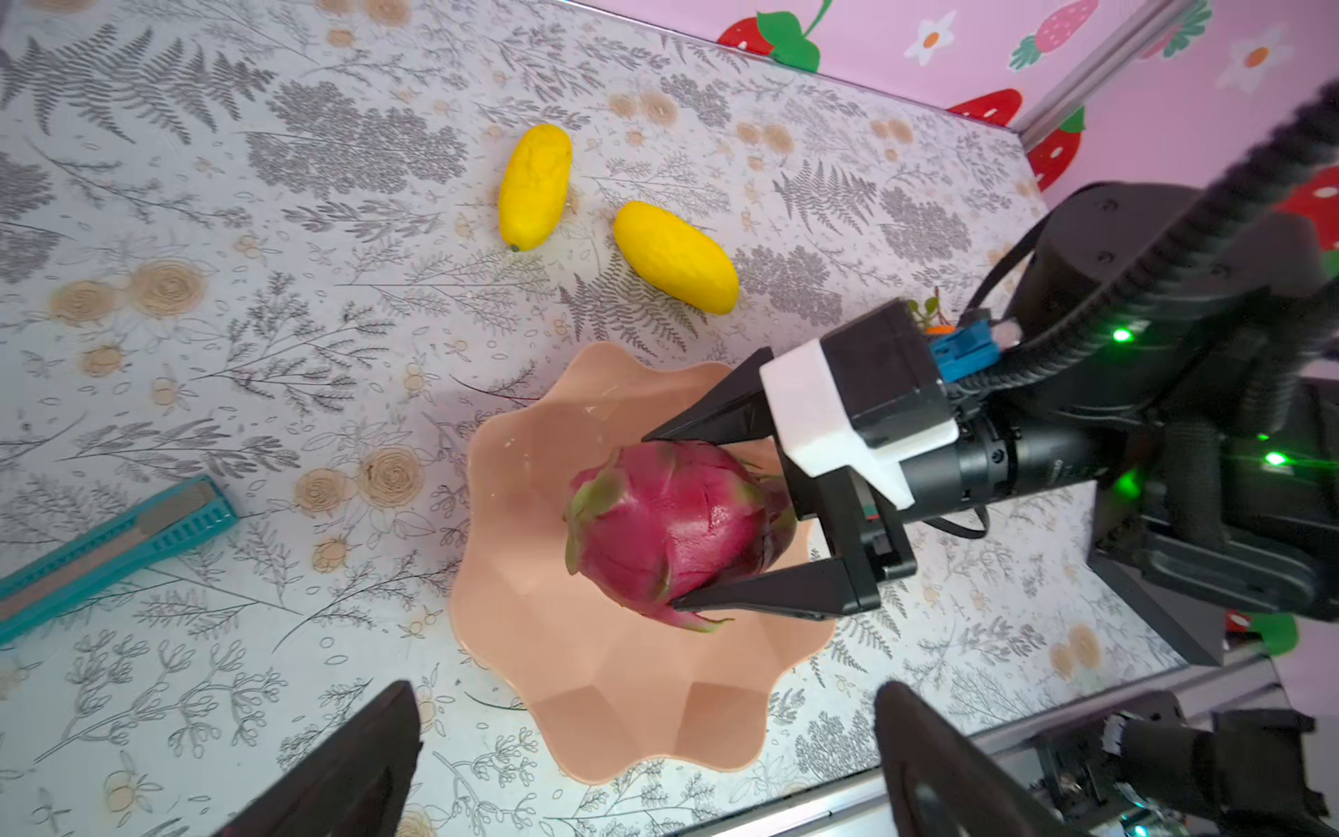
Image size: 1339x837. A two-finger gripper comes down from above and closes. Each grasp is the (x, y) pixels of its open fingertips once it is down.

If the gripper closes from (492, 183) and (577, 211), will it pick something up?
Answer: Yes

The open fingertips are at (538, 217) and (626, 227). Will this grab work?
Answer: No

